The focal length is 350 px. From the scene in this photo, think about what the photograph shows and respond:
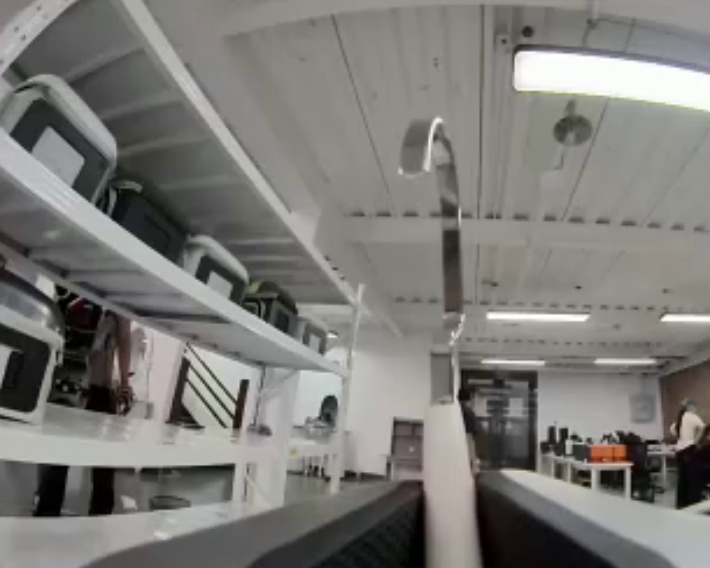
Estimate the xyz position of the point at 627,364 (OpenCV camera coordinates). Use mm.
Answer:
(3539, 1038, 3661)

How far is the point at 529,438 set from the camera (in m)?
3.78

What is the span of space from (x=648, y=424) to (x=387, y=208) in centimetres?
431.7

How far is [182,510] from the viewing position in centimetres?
131.5

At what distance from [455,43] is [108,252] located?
1.60 meters

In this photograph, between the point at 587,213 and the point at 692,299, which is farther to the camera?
the point at 692,299

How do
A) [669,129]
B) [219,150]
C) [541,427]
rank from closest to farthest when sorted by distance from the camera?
[219,150]
[669,129]
[541,427]

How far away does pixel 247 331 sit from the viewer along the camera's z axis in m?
1.20

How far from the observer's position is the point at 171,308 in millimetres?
1127

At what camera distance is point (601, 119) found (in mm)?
1539

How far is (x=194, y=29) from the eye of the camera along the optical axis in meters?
1.38

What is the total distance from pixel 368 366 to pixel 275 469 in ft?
9.56

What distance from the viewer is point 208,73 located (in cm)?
159.8

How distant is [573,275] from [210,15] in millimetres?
3427

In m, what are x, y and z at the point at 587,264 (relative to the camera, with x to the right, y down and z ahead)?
(2.120, -0.213, 2.780)

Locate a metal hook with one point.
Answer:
[431, 152]

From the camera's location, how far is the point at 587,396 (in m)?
3.73

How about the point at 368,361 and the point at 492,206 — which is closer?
the point at 492,206
